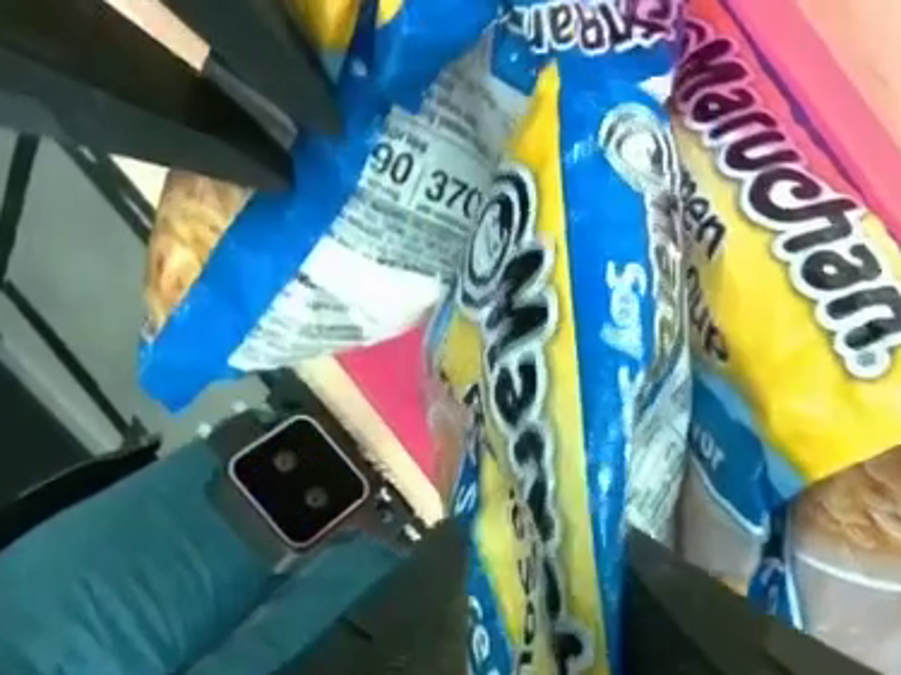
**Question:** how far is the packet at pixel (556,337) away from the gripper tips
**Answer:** 3.2 cm.

